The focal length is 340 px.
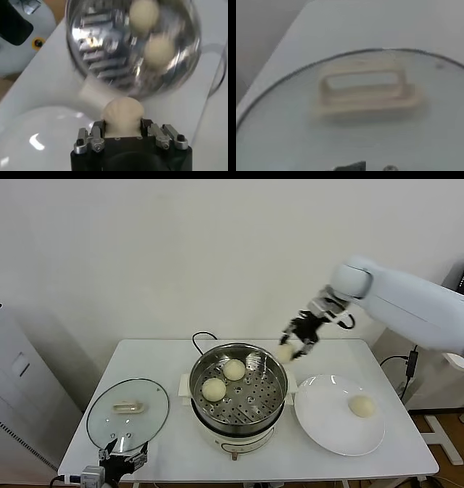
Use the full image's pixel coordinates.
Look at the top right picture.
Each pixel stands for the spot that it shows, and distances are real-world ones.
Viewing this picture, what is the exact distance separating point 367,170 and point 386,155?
0.023 meters

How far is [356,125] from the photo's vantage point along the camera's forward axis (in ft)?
1.127

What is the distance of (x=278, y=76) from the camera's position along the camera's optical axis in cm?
45.7

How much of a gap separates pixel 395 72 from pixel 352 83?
0.166ft

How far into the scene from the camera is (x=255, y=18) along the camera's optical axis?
705 mm

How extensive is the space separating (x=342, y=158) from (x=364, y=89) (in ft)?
0.229

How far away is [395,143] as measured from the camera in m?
0.314

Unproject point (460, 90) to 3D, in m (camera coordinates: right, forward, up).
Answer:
(0.123, 0.361, -0.006)

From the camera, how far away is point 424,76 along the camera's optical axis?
1.290 ft

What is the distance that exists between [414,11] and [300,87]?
252 millimetres

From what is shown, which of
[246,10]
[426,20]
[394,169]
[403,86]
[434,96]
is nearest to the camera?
[394,169]

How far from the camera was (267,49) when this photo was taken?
0.742 metres

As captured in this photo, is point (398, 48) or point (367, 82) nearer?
point (367, 82)

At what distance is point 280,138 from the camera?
1.146 feet

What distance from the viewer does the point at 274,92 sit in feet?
1.378

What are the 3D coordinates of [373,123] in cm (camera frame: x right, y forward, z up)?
(2.5, 34.2, -3.8)

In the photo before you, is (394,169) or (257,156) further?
(257,156)

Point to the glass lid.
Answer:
(283, 156)
